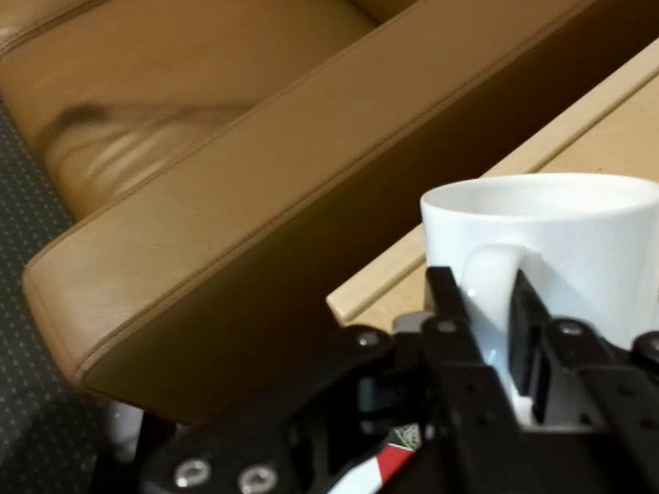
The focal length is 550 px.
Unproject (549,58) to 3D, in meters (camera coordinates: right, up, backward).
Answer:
(0.186, 0.160, -0.450)

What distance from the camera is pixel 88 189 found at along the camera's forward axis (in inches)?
28.36

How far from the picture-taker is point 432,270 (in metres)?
0.166

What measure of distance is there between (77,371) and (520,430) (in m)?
0.344

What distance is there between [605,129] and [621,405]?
0.297 metres

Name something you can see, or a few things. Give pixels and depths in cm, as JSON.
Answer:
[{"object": "mug", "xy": [593, 253], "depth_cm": 16.0}]

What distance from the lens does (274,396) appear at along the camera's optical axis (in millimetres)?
102

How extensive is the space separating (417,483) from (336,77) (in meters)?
0.393

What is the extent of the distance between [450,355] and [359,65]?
36.7 cm

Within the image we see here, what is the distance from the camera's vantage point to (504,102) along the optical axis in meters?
0.454

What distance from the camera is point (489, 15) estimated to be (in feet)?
1.454

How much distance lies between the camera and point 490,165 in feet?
1.685

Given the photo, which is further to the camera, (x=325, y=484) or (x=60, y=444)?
(x=60, y=444)

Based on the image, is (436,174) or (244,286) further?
(436,174)

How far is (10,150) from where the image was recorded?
136.7 centimetres

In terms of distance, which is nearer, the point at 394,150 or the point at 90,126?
the point at 394,150

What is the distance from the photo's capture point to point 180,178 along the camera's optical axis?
0.415m

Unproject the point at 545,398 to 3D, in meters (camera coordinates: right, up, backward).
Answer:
(0.050, -0.035, -0.123)
